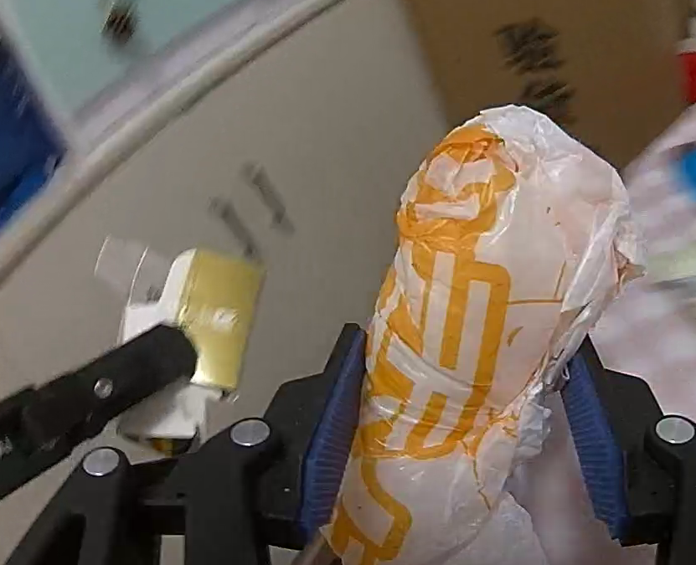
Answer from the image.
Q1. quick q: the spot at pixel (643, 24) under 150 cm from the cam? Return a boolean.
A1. true

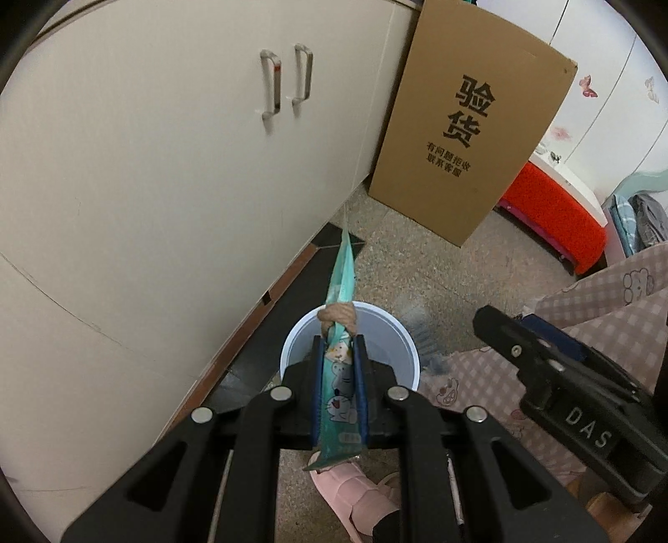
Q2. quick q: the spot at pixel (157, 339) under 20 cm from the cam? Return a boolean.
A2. false

